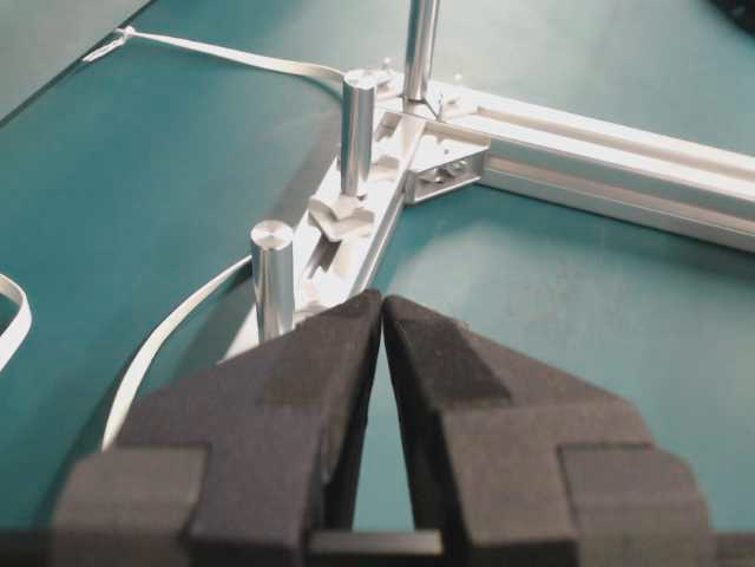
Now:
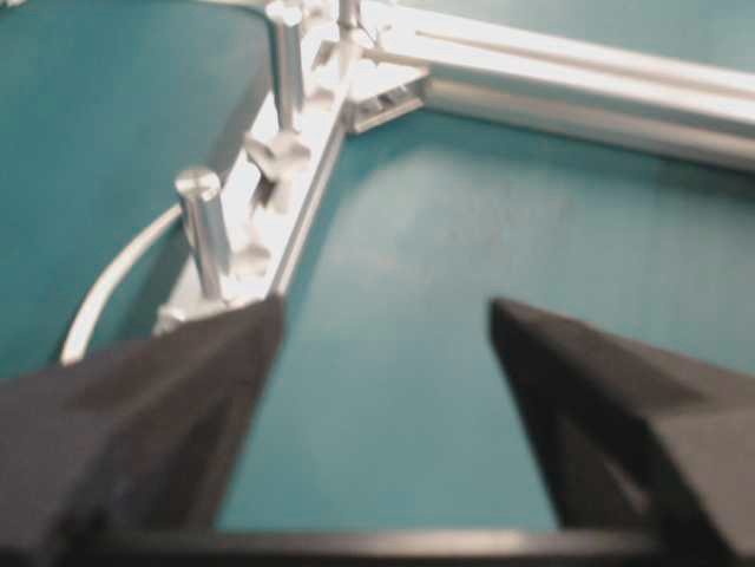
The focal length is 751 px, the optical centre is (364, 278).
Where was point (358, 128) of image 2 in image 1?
[416, 198]
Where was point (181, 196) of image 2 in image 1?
[255, 245]
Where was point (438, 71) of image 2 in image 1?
[495, 146]
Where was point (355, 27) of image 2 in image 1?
[419, 102]
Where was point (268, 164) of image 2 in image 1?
[330, 226]
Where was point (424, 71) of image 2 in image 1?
[482, 146]
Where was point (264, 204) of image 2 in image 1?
[324, 265]
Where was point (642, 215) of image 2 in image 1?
[698, 300]
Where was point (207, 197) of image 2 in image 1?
[279, 248]
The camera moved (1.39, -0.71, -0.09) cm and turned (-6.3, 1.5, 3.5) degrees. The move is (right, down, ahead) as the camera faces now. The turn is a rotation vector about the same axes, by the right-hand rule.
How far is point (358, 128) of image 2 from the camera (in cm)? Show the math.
Match in image 1: (416, 198)
Lens distortion: small
With the camera's turn undone = (416, 198) rotated by (6.3, -1.5, -3.5) degrees = (389, 111)
Disparity in x = 389 - 358 = 31 px
Pixels from centre = 389 - 364 = 25 px
Depth = (focal length * move right - pixels from centre * move ahead) / disparity = (751 * 1.39 - 25 * (-0.09)) / 31 = (1043.89 - (-2.25)) / 31 = 1046.14 / 31 = 33.7 cm
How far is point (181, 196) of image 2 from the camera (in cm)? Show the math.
Match in image 1: (255, 245)
Lens distortion: small
With the camera's turn undone = (255, 245) rotated by (6.3, -1.5, -3.5) degrees = (229, 169)
Disparity in x = 229 - 181 = 48 px
Pixels from centre = 229 - 364 = -135 px
Depth = (focal length * move right - pixels from centre * move ahead) / disparity = (751 * 1.39 - (-135) * (-0.09)) / 48 = (1043.89 - 12.15) / 48 = 1031.74 / 48 = 21.5 cm
